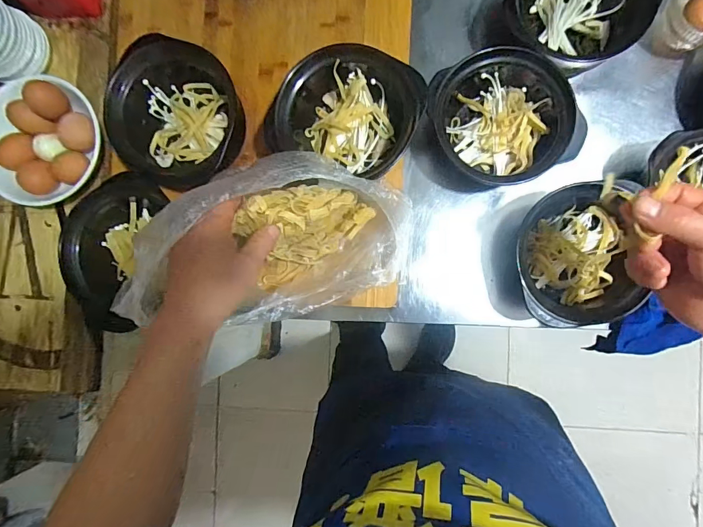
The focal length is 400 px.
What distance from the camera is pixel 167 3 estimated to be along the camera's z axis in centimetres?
61.7

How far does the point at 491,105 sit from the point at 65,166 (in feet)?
1.898

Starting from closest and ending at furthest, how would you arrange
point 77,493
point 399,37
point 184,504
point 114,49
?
point 77,493 → point 399,37 → point 114,49 → point 184,504

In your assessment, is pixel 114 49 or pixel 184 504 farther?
pixel 184 504

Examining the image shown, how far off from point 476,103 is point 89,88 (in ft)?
1.847

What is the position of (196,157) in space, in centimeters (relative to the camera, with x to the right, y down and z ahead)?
(-21.5, -14.8, 58.4)

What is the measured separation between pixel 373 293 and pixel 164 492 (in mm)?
320

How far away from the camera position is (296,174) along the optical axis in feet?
1.440

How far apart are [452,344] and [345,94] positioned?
3.168ft

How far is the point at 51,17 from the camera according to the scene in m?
0.615

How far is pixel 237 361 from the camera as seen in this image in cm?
124.0

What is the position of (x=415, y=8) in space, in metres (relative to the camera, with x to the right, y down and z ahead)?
(0.099, -0.385, 0.605)

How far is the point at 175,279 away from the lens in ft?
1.276

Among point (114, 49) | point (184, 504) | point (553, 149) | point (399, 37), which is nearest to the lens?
point (553, 149)

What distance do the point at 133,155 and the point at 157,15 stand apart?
0.790 feet

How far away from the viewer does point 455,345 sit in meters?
1.300

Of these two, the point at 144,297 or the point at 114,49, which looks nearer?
the point at 144,297

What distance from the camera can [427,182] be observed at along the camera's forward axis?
568mm

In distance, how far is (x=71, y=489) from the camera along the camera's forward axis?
1.089ft

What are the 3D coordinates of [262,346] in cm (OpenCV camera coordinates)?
(-28.3, 27.0, 132.7)

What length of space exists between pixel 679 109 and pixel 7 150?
92.1cm

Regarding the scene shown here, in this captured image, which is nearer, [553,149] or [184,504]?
[553,149]

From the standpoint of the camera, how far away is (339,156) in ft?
1.785
